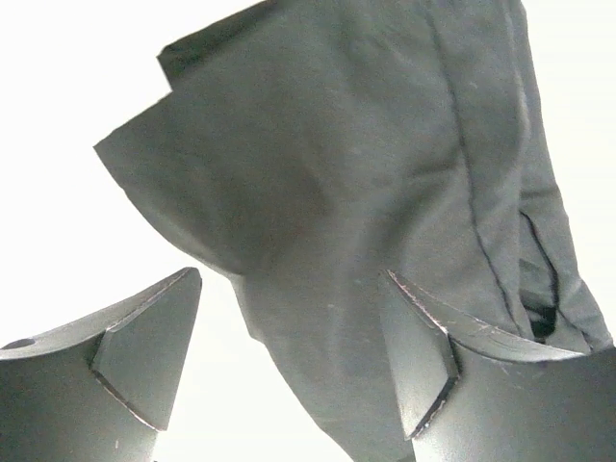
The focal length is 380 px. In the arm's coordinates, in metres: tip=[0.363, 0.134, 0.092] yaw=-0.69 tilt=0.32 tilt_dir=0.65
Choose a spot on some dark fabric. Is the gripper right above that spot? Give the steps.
Dark fabric: pixel (334, 141)
Spot straight below the gripper: (283, 204)
Gap right in the image ~ 0.027 m
Gap up in the image ~ 0.032 m
Image right, in the arm's axes = (cos(yaw), sin(yaw)) = (cos(-0.69), sin(-0.69)) = (0.771, -0.637)
Image up, in the arm's axes = (-sin(yaw), cos(yaw)) = (0.637, 0.771)
Move = gap right * image right + gap up * image up = 0.027 * (0.771, -0.637) + 0.032 * (0.637, 0.771) = (0.041, 0.007) m
Target = tip + move = (0.363, 0.134) + (0.041, 0.007) = (0.404, 0.141) m
Length of the move = sqrt(0.041**2 + 0.007**2) = 0.042 m
Lined up (within 0.02 m)? 0.042 >= 0.02, so no
